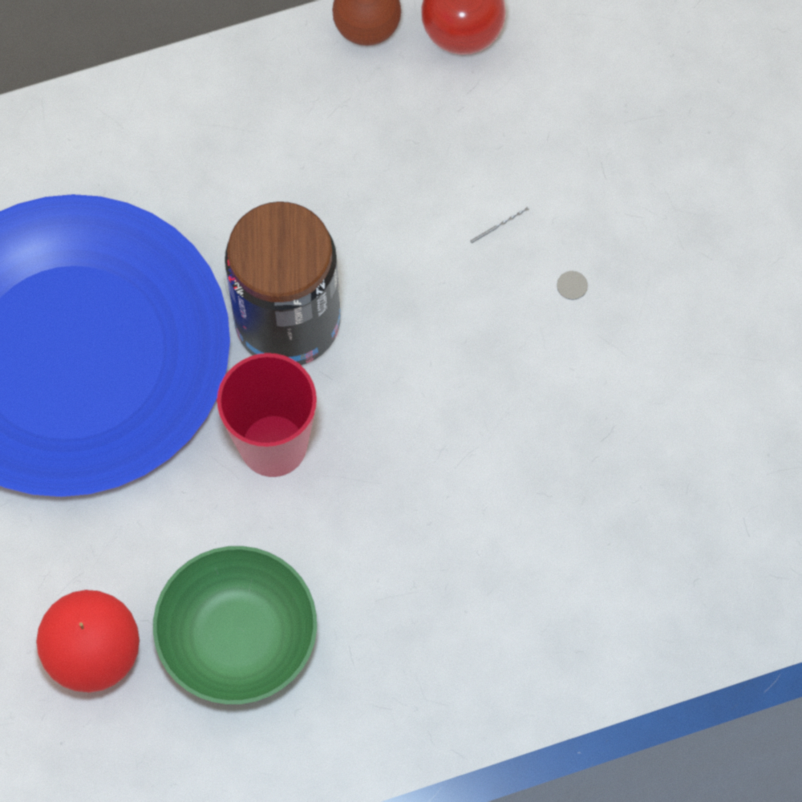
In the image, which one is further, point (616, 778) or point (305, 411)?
point (305, 411)

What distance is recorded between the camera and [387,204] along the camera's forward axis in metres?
2.160

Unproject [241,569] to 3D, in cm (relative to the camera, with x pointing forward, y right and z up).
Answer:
(203.6, -12.2, -12.9)

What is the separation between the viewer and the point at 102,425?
2.089 meters

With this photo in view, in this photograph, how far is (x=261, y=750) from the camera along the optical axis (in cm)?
200.1

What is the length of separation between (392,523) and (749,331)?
32.5 cm

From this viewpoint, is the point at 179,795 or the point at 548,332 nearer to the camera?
the point at 179,795

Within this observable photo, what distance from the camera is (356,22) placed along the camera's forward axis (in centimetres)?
216.6

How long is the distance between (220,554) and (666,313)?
406 millimetres

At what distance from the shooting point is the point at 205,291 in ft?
6.929

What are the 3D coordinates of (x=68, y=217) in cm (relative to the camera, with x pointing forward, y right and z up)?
(213.8, -26.6, 14.7)

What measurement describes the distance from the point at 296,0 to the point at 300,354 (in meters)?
0.891

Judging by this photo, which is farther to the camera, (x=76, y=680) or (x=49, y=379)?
(x=49, y=379)

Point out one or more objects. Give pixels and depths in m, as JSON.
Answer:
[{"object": "jar", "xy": [283, 281], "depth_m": 1.981}, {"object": "bowl", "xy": [234, 625], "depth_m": 2.031}]

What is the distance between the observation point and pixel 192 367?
209.7 centimetres

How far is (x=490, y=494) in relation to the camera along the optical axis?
6.798ft

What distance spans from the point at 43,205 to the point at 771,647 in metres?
0.672

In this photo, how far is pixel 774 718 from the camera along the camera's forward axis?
1.624 meters
